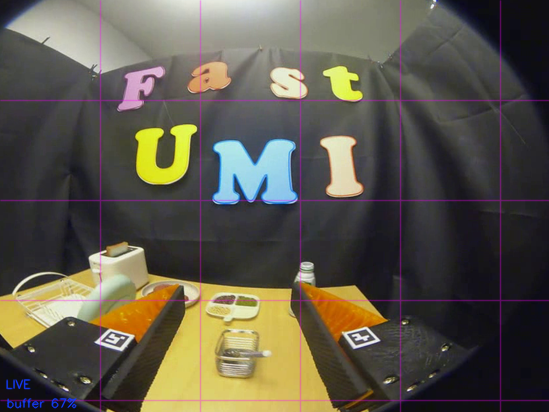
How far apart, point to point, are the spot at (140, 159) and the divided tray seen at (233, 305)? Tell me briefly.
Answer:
Just about 0.835 meters.
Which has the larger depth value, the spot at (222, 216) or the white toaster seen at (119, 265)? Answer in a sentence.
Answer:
I'd go with the spot at (222, 216).
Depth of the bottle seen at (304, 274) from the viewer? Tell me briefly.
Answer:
Depth: 0.519 meters.
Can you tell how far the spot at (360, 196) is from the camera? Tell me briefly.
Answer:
Looks like 0.892 meters.
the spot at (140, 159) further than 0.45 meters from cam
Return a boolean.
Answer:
True
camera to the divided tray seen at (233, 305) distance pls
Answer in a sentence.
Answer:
The depth is 0.577 meters.
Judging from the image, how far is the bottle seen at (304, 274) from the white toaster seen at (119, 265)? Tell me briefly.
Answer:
Approximately 0.546 meters.
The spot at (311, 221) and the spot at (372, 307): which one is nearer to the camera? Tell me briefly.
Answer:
The spot at (372, 307), I think.
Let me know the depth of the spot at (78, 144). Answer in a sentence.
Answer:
The spot at (78, 144) sits about 0.811 meters away.
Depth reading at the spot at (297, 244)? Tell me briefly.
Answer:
0.875 meters.
